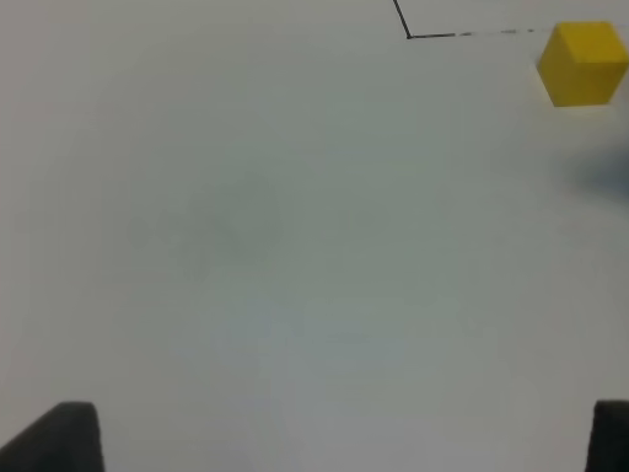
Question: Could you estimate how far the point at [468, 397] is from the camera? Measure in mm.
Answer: 369mm

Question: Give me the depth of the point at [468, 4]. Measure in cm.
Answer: 55.7cm

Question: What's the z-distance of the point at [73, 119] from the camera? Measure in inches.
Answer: 17.8in

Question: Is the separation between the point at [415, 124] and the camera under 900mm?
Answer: yes

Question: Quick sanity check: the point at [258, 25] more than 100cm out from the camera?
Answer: no

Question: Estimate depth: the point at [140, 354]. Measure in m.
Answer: 0.366m

